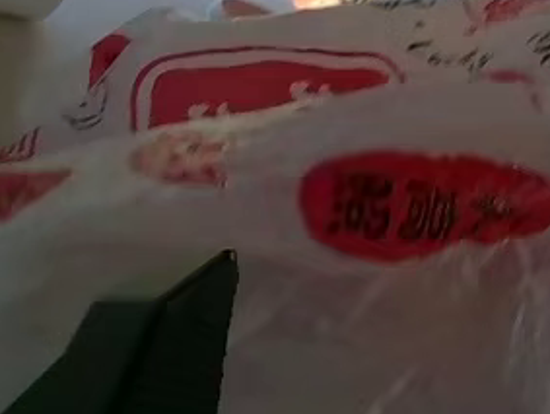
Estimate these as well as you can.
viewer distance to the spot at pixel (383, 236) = 6 in
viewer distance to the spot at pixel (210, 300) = 4 in
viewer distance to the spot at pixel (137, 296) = 3 in
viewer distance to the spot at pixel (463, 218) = 6 in
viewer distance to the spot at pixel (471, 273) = 6 in
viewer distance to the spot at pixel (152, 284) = 3 in
